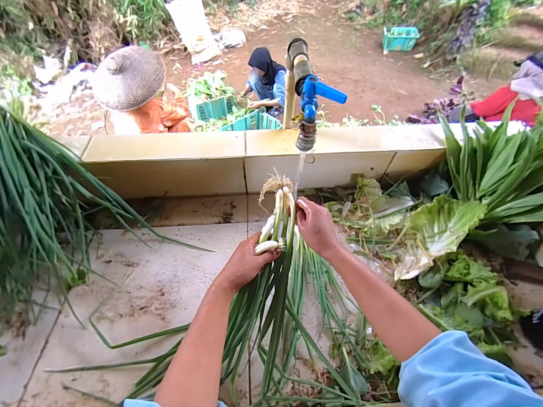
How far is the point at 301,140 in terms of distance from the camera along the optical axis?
397 millimetres

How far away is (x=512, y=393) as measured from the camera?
0.217 metres

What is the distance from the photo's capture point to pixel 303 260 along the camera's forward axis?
58.4 cm

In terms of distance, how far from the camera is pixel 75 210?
54.3cm

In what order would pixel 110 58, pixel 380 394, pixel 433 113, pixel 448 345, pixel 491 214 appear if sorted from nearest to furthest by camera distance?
pixel 448 345
pixel 380 394
pixel 491 214
pixel 110 58
pixel 433 113

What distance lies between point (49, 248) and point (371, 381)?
2.210 ft

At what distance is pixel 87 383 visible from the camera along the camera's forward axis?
0.433m

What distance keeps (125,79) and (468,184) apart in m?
1.612

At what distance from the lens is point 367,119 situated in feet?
7.281

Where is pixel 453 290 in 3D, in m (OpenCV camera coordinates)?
(0.402, 0.193, 0.532)

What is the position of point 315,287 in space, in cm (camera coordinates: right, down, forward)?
(9.8, 18.8, 54.0)

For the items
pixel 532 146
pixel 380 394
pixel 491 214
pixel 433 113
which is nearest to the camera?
pixel 380 394

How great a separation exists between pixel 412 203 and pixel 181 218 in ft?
2.044

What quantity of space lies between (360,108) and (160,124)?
70.04 inches

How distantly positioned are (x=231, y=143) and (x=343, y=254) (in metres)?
0.408

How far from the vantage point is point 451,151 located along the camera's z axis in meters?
0.615

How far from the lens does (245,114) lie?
2186mm

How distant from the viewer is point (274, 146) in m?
0.649

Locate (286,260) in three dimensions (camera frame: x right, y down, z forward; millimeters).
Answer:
(26, 103, 433)

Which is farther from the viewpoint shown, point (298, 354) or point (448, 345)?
point (298, 354)

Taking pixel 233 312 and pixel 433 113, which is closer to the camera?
pixel 233 312

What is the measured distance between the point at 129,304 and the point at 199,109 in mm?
2006

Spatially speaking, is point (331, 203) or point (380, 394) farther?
point (331, 203)
